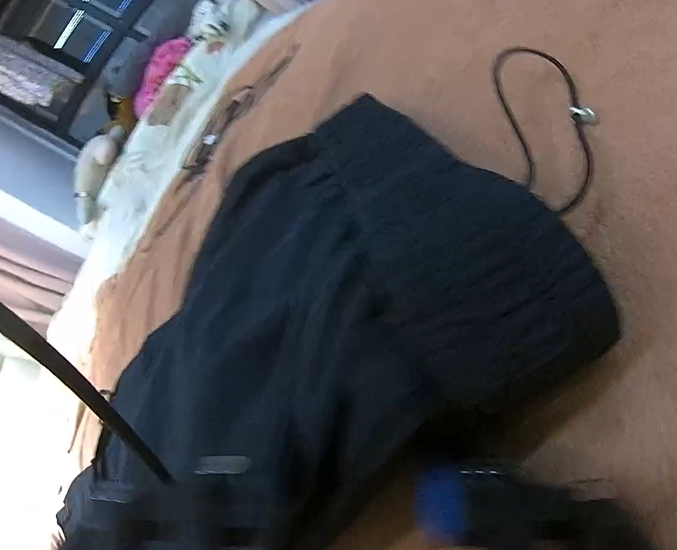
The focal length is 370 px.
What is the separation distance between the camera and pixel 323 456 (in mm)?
106

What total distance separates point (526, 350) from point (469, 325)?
0.017 metres

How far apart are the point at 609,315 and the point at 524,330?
0.025m

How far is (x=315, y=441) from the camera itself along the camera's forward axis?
105 mm

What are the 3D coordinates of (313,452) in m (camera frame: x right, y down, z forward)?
(-0.008, 0.053, 0.105)

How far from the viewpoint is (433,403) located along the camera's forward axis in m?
0.095

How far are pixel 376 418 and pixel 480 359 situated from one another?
33 millimetres

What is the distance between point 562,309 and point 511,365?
0.020 metres

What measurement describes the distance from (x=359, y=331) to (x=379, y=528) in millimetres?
74

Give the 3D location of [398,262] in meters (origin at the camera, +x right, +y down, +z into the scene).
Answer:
(0.018, -0.004, 0.112)

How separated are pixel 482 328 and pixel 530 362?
1.6cm

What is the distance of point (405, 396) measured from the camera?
0.099 meters

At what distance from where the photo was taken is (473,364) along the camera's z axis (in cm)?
9.2

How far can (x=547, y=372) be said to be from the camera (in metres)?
0.085

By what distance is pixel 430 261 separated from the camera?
0.350ft

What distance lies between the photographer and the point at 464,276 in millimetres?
100

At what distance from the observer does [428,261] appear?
0.351 ft

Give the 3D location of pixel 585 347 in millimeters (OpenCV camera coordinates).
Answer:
(65, 18, 82)
